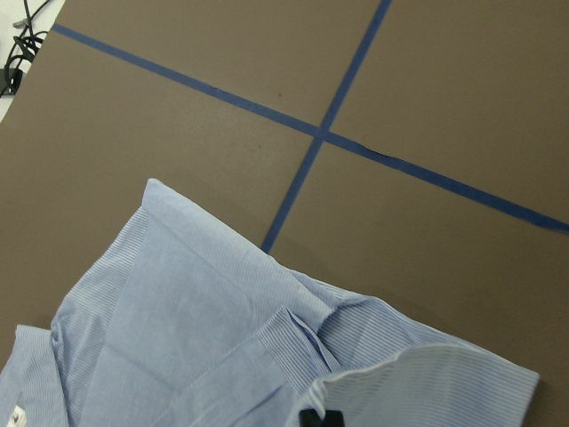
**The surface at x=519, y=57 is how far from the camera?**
0.338 m

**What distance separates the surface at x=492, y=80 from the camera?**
0.342 m

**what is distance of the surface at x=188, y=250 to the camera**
0.392 m

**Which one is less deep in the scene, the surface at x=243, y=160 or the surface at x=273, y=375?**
The surface at x=273, y=375

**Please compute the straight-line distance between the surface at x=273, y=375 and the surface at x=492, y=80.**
0.305 m

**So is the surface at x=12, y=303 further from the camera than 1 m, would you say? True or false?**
False

